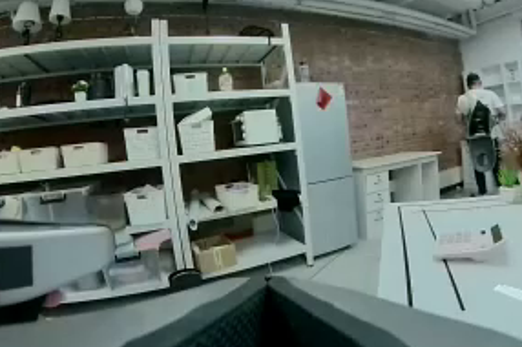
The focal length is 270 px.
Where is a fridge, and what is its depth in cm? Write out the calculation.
Location: (322, 117)
Endpoints: (317, 83), (333, 250)
Size in the image = sqrt((333 - 317)^2 + (250 - 83)^2) = 168 px
Physical size: about 145.4 cm
Distance = focal length * physical size / size in the image = 270 * 145.4 / 168 = 233.7 cm
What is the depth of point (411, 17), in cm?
320.0
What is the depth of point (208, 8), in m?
2.58
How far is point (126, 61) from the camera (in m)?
2.06
